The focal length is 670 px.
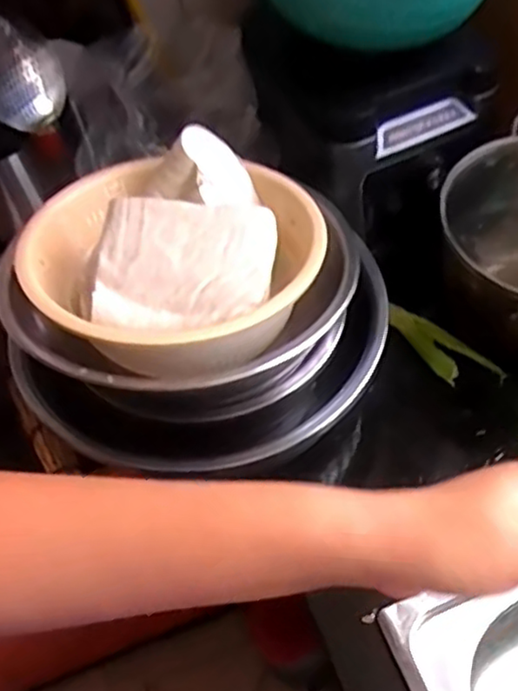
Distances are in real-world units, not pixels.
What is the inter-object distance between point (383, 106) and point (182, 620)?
1.068 metres

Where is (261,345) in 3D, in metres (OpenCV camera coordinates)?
(0.005, 0.004, 0.578)

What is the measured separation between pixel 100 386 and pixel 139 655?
101.8cm

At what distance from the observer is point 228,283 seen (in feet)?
1.887

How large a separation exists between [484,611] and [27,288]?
49.1 centimetres

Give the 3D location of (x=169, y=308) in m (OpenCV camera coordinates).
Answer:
(-0.068, -0.024, 0.571)

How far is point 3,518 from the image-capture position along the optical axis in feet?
0.924

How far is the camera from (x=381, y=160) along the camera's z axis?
2.371 feet

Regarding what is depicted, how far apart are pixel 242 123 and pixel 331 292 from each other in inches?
12.23

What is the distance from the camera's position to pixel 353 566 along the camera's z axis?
0.252 m

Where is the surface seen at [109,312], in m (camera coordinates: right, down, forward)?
(-0.114, -0.020, 0.569)

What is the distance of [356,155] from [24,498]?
0.535 metres

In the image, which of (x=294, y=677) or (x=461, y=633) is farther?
(x=294, y=677)

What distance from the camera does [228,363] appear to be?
0.576 meters

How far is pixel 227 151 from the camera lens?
684 mm

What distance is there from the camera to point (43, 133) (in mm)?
868

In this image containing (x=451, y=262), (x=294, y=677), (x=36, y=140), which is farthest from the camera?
(x=294, y=677)

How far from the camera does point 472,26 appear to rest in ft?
2.525

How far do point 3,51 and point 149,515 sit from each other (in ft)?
2.046

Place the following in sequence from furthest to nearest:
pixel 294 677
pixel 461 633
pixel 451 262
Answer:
pixel 294 677, pixel 451 262, pixel 461 633

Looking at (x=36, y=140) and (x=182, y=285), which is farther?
(x=36, y=140)

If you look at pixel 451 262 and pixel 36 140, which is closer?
pixel 451 262

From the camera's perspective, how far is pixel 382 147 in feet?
2.349
